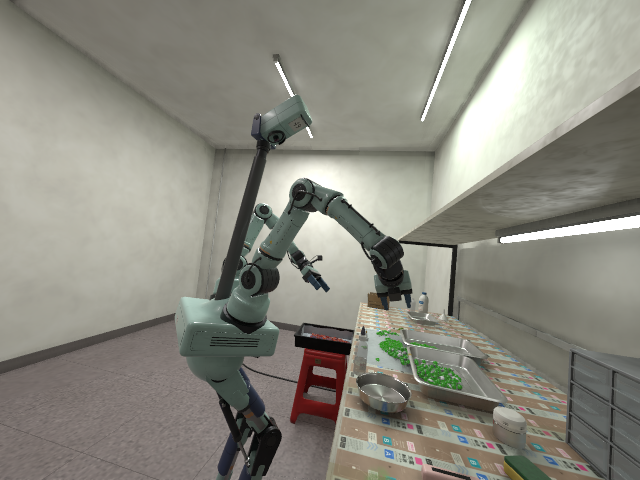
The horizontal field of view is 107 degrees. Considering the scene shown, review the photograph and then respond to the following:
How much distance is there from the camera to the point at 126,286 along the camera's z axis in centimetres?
259.9

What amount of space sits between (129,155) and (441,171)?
11.143 feet

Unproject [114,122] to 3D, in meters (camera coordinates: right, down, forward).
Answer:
(-2.006, -1.147, 2.334)

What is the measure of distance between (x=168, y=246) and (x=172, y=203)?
1.833ft

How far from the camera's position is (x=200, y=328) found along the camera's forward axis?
70.3 cm

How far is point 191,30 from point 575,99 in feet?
7.456

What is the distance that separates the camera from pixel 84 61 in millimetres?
2059

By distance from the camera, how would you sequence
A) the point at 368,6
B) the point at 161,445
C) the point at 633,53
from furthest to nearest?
the point at 368,6, the point at 161,445, the point at 633,53

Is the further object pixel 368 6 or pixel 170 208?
pixel 170 208

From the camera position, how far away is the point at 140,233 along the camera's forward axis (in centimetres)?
270.1

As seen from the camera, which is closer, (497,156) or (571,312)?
(571,312)

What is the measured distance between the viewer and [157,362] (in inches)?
83.62

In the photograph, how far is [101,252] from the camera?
232.6 cm

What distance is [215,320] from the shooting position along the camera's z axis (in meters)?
0.765

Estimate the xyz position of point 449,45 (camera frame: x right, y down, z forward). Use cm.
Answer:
(84.8, -127.4, 156.6)

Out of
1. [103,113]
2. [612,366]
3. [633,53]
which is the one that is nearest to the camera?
[612,366]

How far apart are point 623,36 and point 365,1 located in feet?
3.955

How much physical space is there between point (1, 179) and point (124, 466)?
2.042 m

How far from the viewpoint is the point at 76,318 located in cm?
217.3

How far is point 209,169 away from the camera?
12.197ft

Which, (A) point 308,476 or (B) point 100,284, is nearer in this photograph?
(A) point 308,476

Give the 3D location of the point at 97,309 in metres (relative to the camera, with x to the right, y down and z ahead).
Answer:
(-2.175, 0.679, 2.337)

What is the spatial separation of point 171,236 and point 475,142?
3464 millimetres
